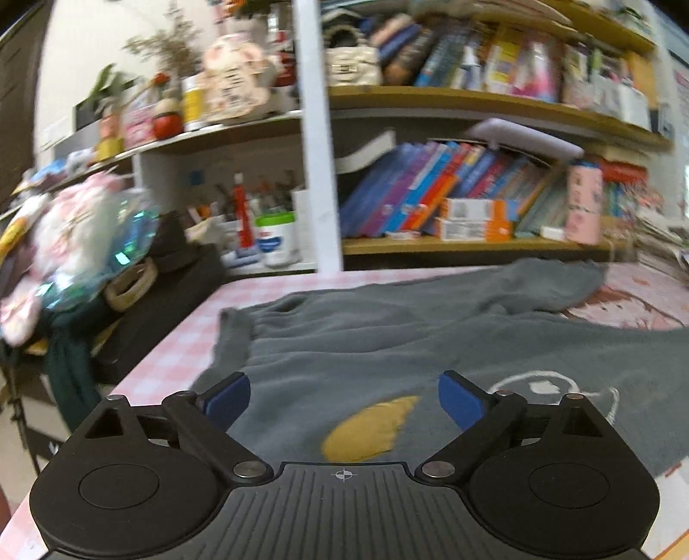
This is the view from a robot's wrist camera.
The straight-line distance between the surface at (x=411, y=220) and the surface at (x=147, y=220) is 469 millimeters.
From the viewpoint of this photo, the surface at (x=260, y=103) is 453 millimeters away.
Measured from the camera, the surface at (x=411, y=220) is 609 millimeters away.
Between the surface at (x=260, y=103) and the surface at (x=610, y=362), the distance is 597 millimeters.
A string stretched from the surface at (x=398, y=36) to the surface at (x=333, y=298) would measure 525 millimeters.
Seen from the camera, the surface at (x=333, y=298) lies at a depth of 400 millimeters.
